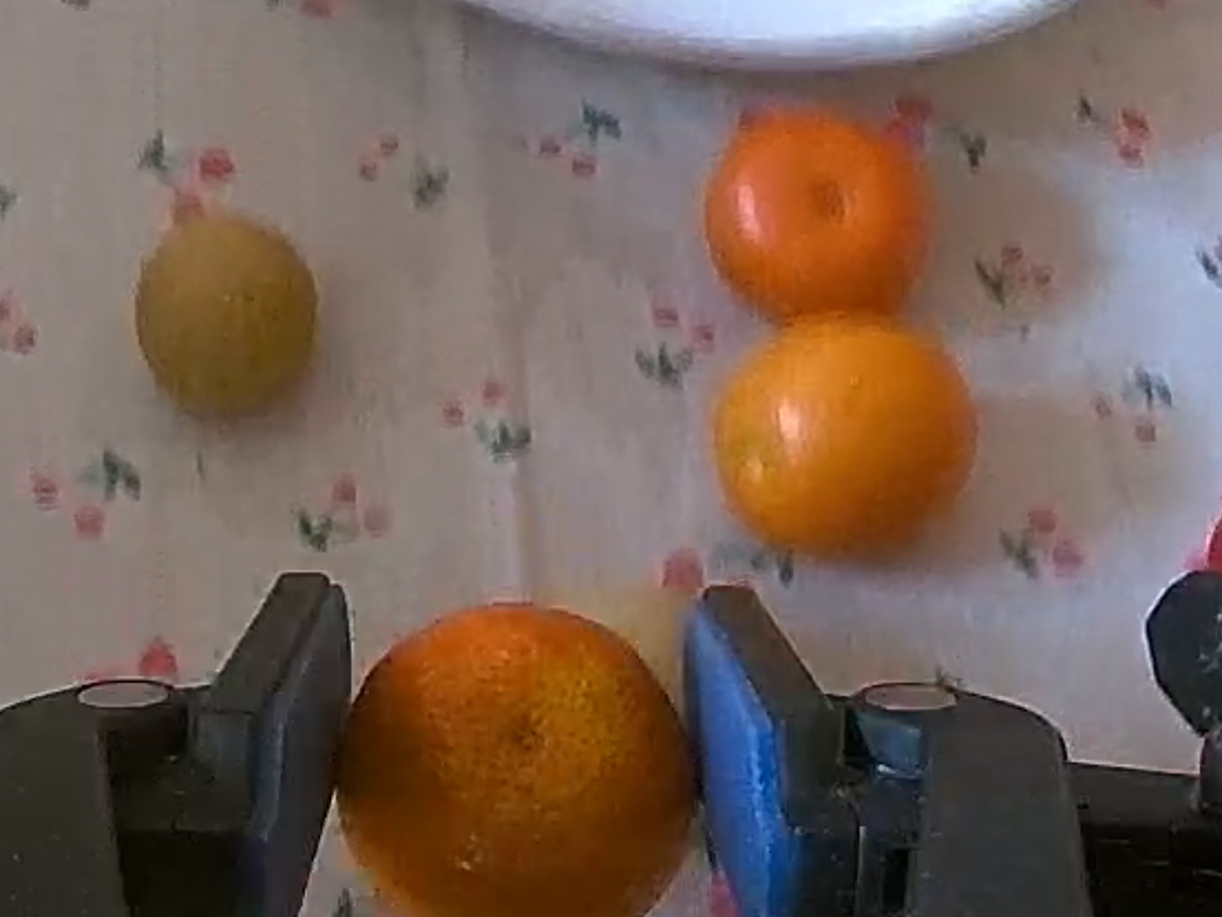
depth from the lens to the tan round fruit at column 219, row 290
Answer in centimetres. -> Approximately 22.1 centimetres
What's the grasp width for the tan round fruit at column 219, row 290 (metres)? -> Approximately 0.025 metres
